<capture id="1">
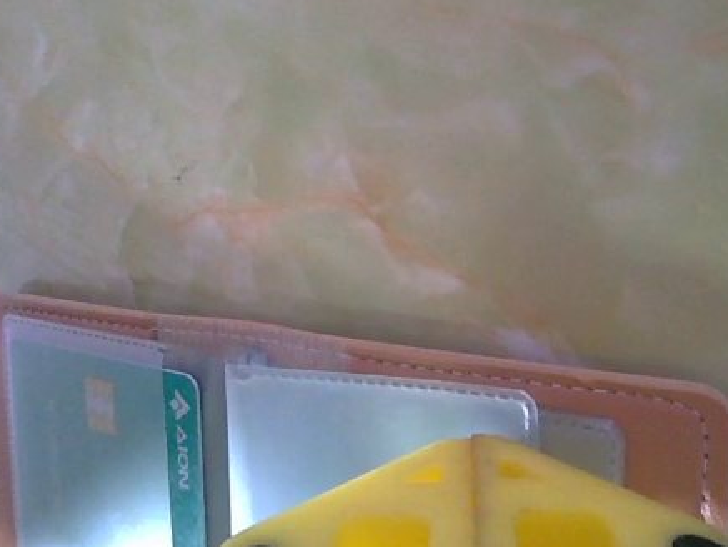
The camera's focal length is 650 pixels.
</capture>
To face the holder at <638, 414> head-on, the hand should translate 0.9 inches right and 0.3 inches up.
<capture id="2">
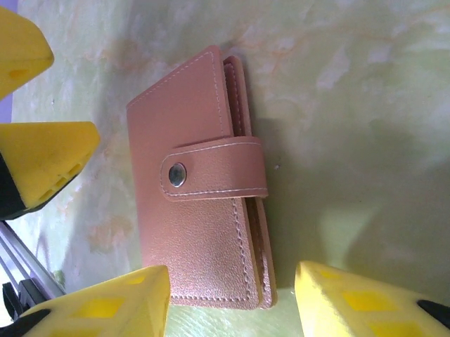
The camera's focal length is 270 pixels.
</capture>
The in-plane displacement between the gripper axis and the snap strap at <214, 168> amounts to 0.2 inches left and 1.2 inches up.
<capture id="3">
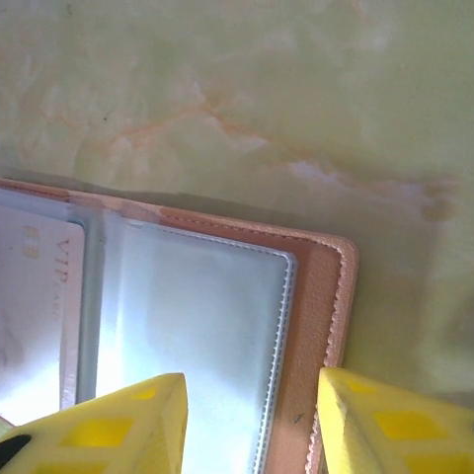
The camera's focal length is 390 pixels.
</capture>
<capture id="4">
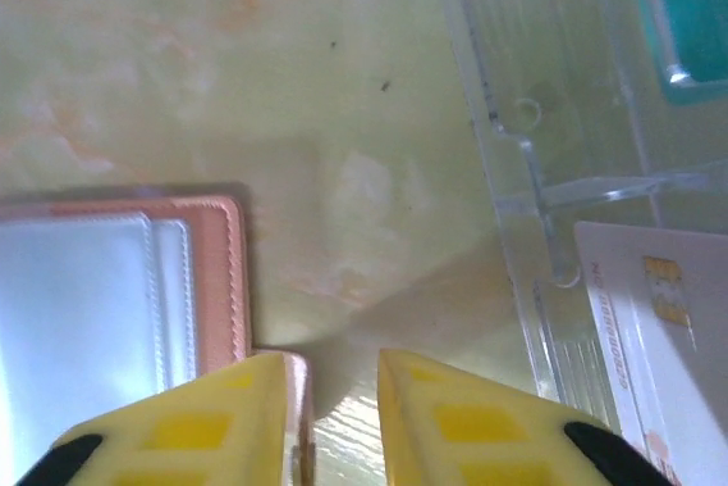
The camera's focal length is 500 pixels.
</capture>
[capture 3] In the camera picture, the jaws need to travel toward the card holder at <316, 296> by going up.
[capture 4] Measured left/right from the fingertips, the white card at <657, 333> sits 2.3 inches right.
